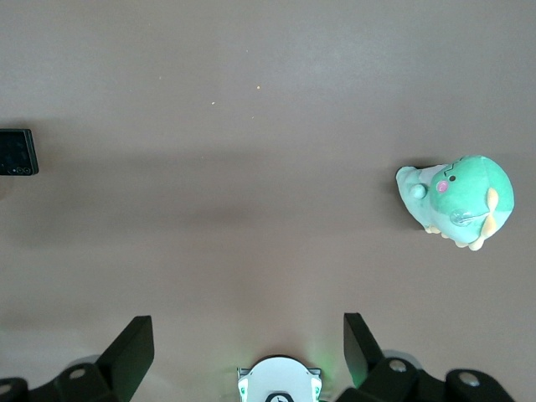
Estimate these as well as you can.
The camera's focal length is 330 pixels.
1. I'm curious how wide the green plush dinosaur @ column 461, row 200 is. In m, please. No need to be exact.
0.16
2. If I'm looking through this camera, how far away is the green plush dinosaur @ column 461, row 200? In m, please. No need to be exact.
0.43
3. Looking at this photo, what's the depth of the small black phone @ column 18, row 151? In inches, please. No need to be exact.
23
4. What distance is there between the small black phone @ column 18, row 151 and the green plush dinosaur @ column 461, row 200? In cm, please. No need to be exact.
73
